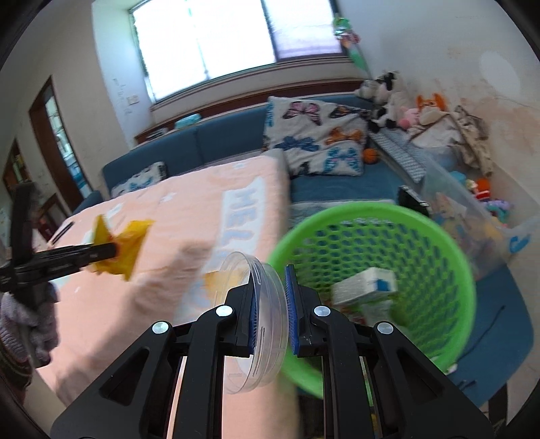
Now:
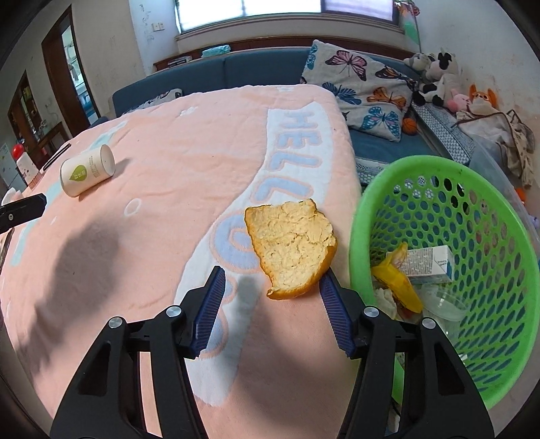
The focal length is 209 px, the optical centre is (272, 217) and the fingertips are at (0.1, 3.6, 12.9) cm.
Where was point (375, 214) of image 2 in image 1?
[291, 263]
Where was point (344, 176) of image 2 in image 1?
[266, 242]
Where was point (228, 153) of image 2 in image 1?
[197, 235]
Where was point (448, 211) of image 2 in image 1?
[372, 241]
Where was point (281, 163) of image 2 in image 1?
[228, 239]
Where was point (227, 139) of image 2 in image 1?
[197, 223]
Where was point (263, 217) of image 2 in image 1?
[215, 278]
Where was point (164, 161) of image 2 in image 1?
[156, 244]
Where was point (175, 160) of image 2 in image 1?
[164, 243]
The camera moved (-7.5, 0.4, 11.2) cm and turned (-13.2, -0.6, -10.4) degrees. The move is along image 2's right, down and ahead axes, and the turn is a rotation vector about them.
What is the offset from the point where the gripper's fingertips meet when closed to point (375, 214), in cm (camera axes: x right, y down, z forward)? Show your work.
Match in image 1: (291, 263)
Lens distortion: too large to triangulate
Depth ~ 14.6 cm
Right of the camera ~ 7.9 cm
Down from the camera ~ -0.3 cm
Offset = (right, down, depth) - fingertips = (7.9, -0.3, 14.6) - (0.1, 3.6, 12.9) = (7.8, -3.9, 1.7) cm
Is that point where the fingertips would close? no
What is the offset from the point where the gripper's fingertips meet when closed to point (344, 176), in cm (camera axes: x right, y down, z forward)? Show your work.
Match in image 1: (266, 242)
Lens distortion: small
With the camera's turn undone = (266, 242) rotated by (13.2, 0.6, 10.4) degrees = (268, 193)
Shift in x = 268 - 344 = -76 px
Pixels from centre = 268 - 272 = -4 px
Depth = (focal length * move right - pixels from centre * move ahead) / shift = (209 * (-7.5) - (-4) * 11.2) / (-76) = (-1567.5 - (-44.8)) / (-76) = -1522.7 / (-76) = 20.0 cm
Right of the camera ~ 7.3 cm
Down from the camera ~ -4.2 cm
Offset = (right, down, depth) - fingertips = (7.3, -4.2, 20.0) - (0.1, 3.6, 12.9) = (7.2, -7.8, 7.1) cm
Is that point where the fingertips would close? no
